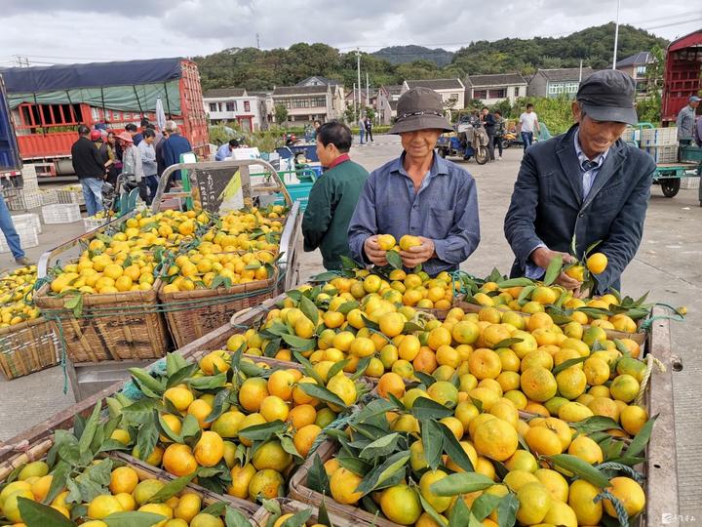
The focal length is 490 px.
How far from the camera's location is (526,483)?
1.13 metres

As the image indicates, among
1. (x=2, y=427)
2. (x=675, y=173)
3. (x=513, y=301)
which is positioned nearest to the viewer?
(x=513, y=301)

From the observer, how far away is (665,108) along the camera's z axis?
39.2 feet

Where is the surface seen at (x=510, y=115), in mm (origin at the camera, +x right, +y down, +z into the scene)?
(14447, -13386, 44000)

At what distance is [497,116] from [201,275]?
18182mm

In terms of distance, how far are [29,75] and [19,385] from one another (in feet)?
48.6

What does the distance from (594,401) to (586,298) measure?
0.85m

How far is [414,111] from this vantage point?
244cm

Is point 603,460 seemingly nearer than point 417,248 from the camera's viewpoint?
Yes

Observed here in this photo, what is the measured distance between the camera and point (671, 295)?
5023mm

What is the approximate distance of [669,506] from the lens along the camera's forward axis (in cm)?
111

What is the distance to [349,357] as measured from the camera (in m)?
1.82

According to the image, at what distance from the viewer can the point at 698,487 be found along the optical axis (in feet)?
8.46

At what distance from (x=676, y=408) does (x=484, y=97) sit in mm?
73948

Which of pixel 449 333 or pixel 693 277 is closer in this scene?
pixel 449 333

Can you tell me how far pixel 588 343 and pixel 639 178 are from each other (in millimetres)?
1033

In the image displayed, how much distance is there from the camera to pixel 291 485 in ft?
4.08

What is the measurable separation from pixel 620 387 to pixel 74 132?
17.5 metres

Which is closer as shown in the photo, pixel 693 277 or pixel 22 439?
pixel 22 439

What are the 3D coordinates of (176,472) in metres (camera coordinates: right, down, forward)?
(-0.49, 0.58, 1.35)

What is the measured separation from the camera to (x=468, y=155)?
17672mm

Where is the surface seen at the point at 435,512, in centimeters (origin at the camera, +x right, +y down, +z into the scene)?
(19, 56, 110)

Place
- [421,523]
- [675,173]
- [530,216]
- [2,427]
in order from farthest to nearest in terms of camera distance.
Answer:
1. [675,173]
2. [2,427]
3. [530,216]
4. [421,523]
